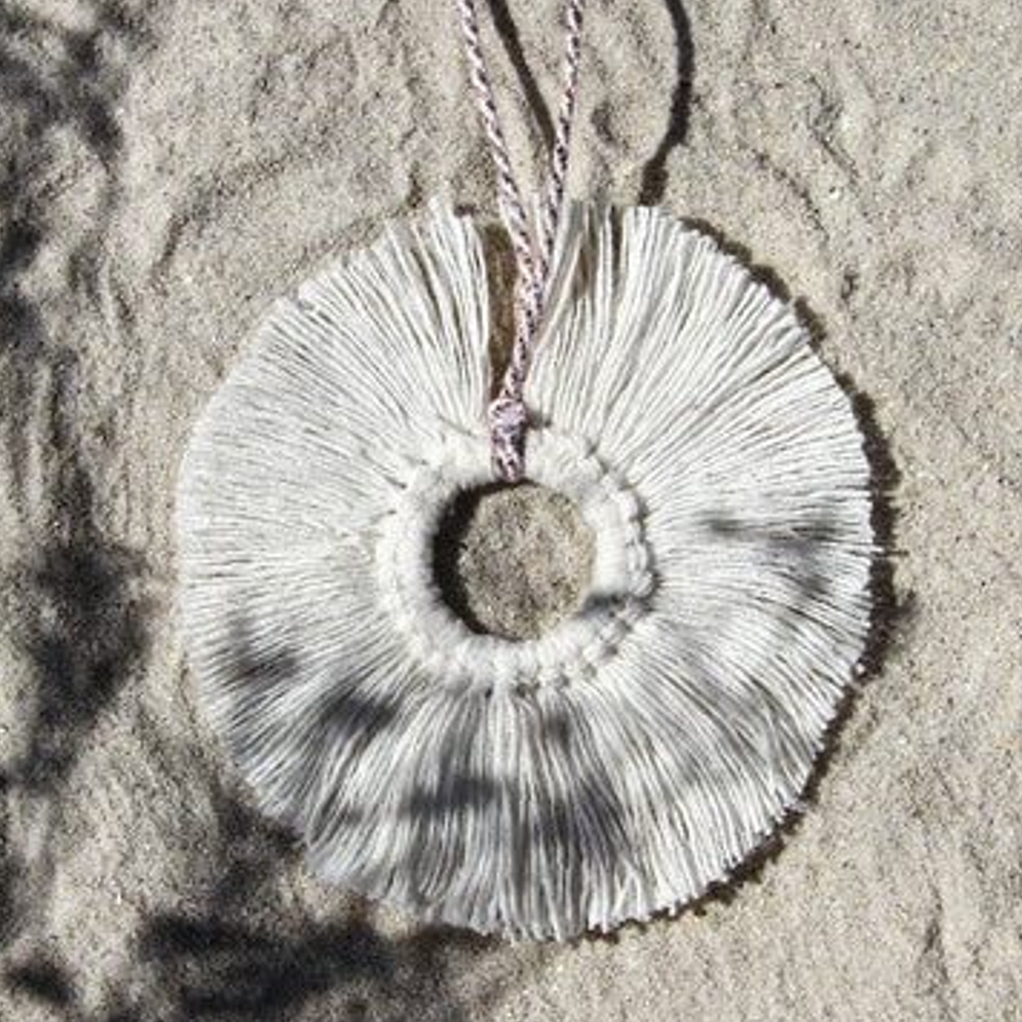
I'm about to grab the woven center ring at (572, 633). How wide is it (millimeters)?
43 mm

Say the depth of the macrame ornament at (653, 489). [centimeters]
37.9 cm

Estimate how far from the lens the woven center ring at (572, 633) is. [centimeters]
37.6 cm

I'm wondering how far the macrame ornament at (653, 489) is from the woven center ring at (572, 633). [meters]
0.026 m

